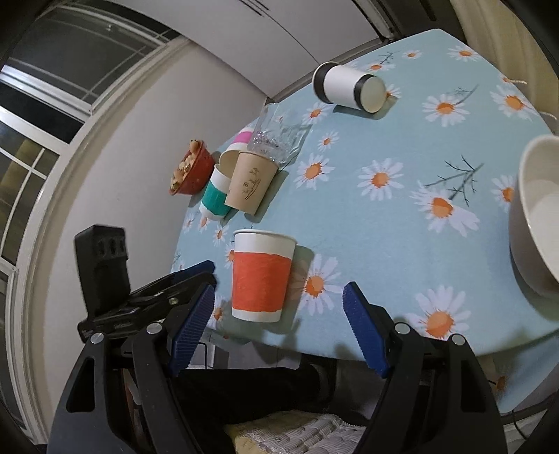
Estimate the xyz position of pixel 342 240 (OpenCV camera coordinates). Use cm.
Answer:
(6.8, 0.8, 21.5)

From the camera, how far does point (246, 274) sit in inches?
8.15

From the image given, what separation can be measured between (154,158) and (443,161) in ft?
3.281

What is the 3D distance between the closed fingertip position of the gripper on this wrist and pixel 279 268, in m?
0.084

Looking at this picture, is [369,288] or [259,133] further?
[259,133]

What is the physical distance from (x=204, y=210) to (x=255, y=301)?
0.781ft

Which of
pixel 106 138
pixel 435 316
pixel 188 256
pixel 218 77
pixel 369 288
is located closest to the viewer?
pixel 435 316

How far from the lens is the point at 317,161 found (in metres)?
0.286

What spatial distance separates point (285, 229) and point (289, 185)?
72mm

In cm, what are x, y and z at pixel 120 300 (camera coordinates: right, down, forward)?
(-15.8, 6.9, 16.6)

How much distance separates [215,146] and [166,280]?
101.7 cm

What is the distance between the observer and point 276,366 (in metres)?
0.662

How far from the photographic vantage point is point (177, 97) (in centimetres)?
92.1

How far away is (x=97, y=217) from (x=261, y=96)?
1.464 m

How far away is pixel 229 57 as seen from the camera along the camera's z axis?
1.149 meters

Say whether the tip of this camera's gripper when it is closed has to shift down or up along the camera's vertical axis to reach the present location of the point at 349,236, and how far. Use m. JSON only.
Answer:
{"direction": "up", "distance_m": 0.033}

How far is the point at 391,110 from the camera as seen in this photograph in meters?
0.219

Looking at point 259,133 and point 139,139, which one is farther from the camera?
point 139,139

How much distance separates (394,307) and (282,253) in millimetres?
119

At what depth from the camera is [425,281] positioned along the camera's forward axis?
14.1cm

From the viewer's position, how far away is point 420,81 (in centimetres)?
19.2

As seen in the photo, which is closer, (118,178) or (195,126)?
(118,178)

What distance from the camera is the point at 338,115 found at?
0.952 feet

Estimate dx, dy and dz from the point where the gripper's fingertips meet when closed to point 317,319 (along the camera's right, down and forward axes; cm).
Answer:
(3.9, 5.1, 7.2)

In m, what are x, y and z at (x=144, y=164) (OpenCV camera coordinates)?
(-0.571, -0.293, 0.767)

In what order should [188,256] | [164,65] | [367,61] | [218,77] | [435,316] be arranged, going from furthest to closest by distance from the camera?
1. [218,77]
2. [164,65]
3. [188,256]
4. [367,61]
5. [435,316]

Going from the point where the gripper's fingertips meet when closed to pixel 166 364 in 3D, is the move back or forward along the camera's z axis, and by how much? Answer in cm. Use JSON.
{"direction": "back", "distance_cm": 7.1}
